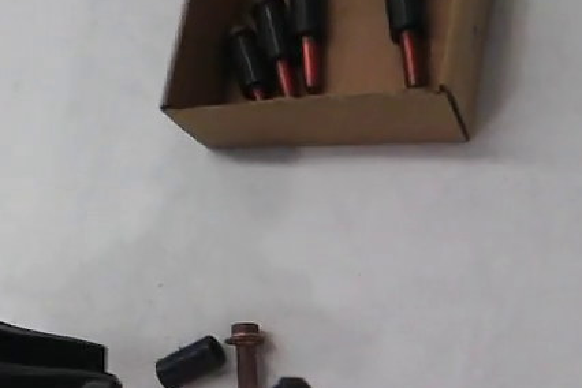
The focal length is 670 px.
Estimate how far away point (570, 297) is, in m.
0.280
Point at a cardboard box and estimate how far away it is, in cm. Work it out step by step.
Location: (366, 105)
Edge pixels: (175, 47), (482, 47)
Size in pixels = 482 - 175 = 307 px
Actual size ≈ 15.2 cm
Distance from the camera = focal length × actual size / size in pixels = 670 × 15.2 / 307 = 33.2 cm
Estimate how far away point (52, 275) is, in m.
0.433
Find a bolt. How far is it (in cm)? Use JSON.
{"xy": [247, 336], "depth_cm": 33.4}
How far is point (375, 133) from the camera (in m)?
0.330
